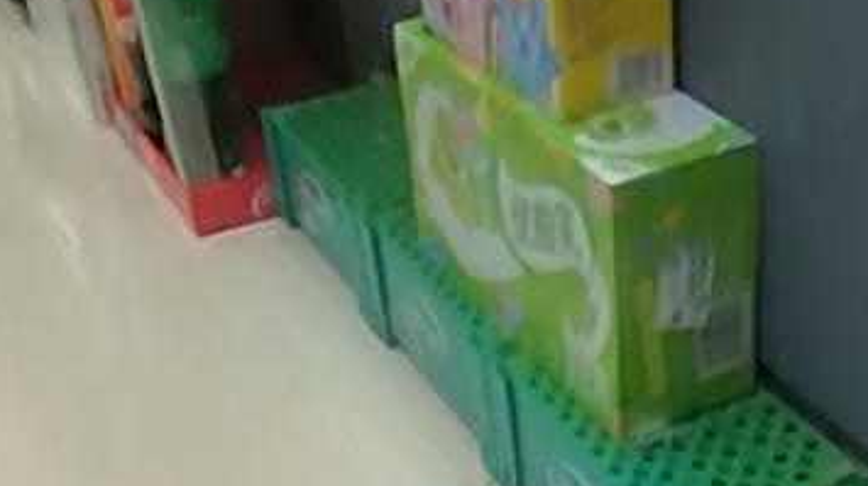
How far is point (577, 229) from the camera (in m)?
1.030
